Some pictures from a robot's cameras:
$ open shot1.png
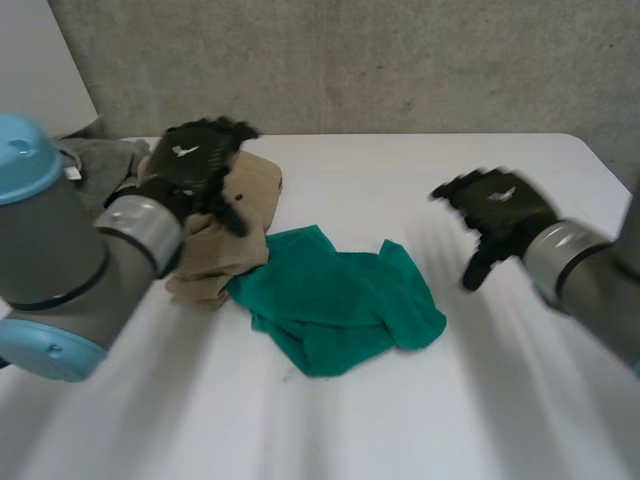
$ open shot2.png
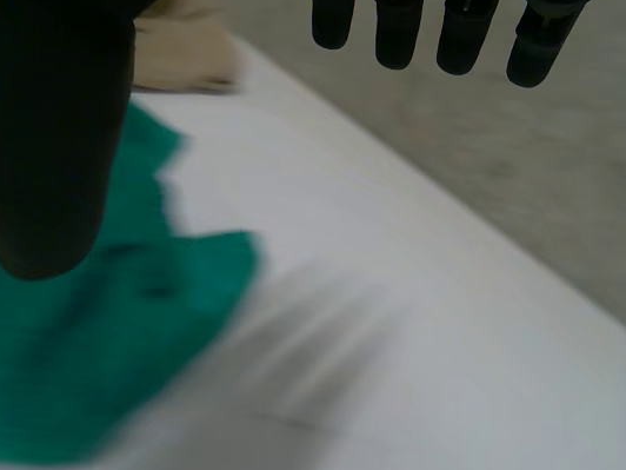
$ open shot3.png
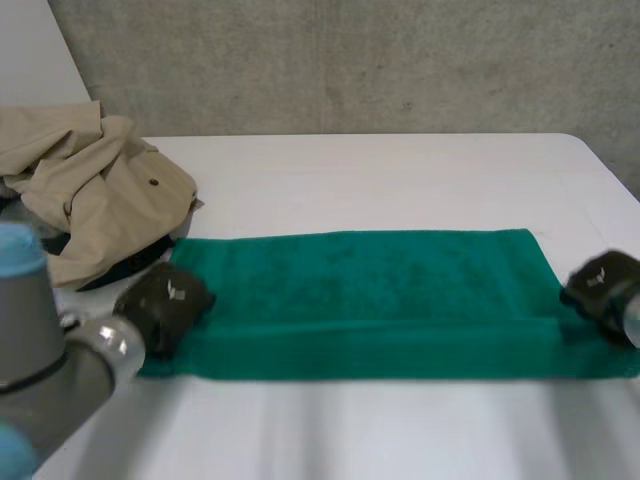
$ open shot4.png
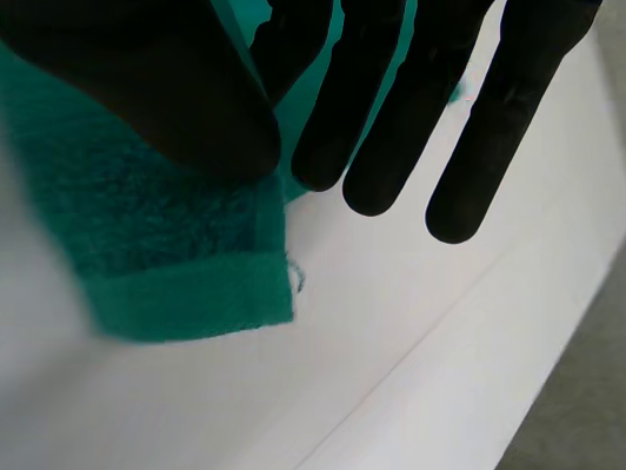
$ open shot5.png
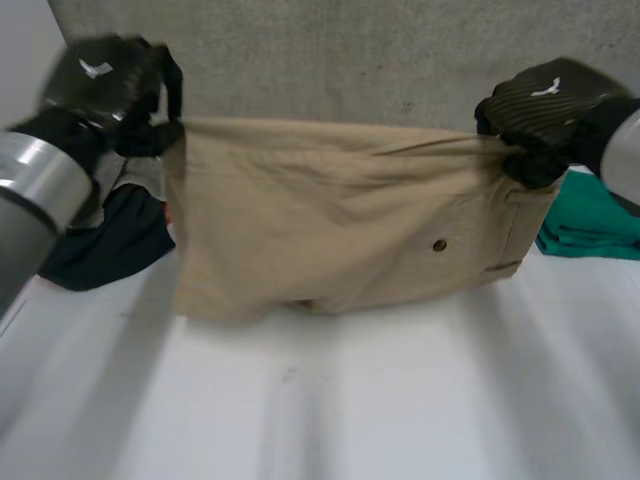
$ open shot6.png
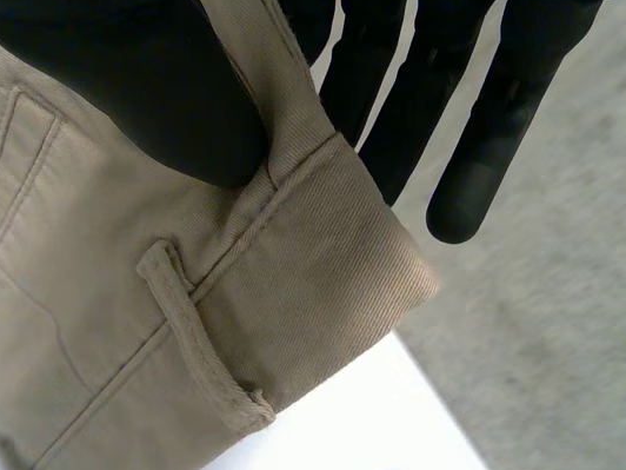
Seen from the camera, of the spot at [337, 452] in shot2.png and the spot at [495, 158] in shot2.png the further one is the spot at [495, 158] in shot2.png.
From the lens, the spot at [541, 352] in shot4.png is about 412 mm away.
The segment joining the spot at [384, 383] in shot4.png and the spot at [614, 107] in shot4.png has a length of 565 mm.
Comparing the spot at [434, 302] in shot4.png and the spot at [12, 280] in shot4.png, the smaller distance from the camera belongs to the spot at [12, 280] in shot4.png.
